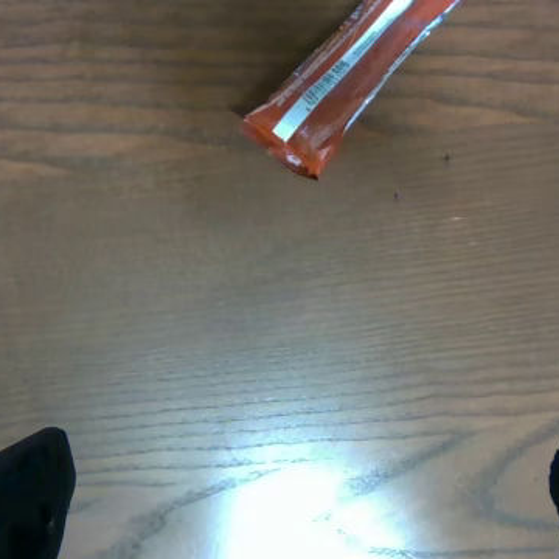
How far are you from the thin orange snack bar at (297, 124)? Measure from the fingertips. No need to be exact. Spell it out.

Twenty centimetres

